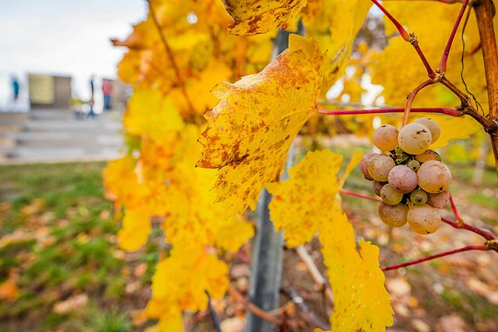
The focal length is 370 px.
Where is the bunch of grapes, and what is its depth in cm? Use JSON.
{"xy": [408, 176], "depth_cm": 16.7}
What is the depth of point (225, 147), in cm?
15.6
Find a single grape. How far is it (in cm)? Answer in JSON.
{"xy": [414, 138], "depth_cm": 16.5}
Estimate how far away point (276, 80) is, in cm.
16.9
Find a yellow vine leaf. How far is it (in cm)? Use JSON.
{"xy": [259, 122], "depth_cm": 16.5}
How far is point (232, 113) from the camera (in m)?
0.16
